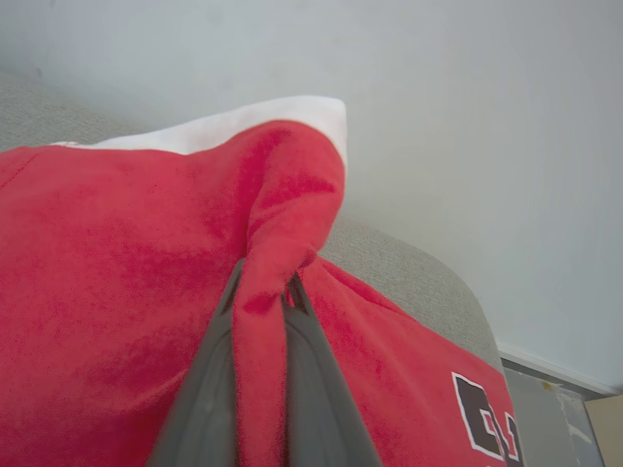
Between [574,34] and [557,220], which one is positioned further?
[557,220]

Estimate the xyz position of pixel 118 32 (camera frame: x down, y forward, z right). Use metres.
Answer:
(-0.201, 0.306, -0.191)

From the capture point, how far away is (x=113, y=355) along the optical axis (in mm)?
101

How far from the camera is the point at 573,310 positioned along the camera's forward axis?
54.1 cm

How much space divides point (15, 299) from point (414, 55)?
1.134 feet

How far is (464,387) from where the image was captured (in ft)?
0.688

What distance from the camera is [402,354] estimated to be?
18.9cm

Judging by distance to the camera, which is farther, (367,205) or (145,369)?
(367,205)

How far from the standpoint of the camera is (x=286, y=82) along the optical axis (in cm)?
33.3

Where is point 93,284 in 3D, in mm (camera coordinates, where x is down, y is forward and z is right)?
(20, 115, -86)

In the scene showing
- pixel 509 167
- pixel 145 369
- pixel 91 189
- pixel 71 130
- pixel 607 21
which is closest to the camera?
pixel 145 369

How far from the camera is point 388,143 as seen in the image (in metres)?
0.371

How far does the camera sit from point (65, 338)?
0.330 feet

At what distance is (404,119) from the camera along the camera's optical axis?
353 millimetres

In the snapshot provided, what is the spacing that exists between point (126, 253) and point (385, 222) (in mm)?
368

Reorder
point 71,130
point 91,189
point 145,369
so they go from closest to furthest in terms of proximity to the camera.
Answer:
1. point 145,369
2. point 91,189
3. point 71,130

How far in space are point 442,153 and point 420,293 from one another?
0.566ft

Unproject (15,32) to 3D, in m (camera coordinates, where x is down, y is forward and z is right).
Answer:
(-0.215, 0.305, -0.311)

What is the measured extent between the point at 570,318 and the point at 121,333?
0.681 m

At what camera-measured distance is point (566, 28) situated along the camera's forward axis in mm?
291

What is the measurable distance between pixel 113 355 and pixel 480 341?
0.962 ft

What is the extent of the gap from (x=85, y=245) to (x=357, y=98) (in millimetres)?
294
